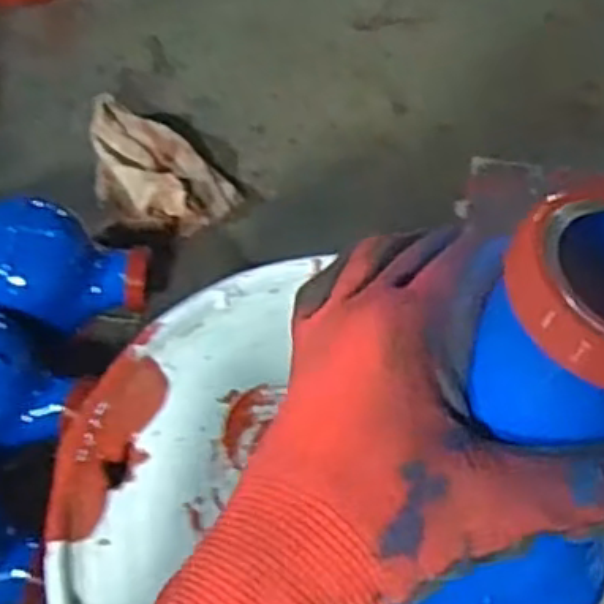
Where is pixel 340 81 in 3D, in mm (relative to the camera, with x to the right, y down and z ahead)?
(46, -259, 1103)

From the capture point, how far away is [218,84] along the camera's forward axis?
1.105 meters

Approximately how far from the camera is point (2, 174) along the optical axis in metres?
1.024

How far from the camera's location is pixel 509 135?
109.0 cm

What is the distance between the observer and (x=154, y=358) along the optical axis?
496 millimetres

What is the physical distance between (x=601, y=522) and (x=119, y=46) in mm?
1017

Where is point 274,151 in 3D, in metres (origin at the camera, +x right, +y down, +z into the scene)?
(-0.031, -0.167, 1.041)

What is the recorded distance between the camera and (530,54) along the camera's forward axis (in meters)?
1.105

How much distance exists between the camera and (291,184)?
0.991 meters

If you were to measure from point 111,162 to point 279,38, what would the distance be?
11.69 inches

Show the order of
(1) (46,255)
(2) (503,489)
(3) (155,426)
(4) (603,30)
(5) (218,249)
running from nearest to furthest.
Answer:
(2) (503,489)
(3) (155,426)
(1) (46,255)
(5) (218,249)
(4) (603,30)

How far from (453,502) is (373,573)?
0.087ft

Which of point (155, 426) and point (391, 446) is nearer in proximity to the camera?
point (391, 446)

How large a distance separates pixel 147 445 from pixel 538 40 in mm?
840

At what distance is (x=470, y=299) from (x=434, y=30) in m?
0.928

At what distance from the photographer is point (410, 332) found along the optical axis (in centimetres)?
25.7

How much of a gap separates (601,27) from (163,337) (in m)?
0.887

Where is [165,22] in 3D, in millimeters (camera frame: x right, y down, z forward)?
(-170, -347, 1162)

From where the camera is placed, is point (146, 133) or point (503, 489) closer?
point (503, 489)

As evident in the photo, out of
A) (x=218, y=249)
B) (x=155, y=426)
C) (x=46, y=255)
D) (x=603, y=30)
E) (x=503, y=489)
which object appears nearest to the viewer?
(x=503, y=489)

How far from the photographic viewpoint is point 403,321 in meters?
0.258

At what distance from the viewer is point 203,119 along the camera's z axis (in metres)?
1.067

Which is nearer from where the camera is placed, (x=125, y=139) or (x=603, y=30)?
(x=125, y=139)
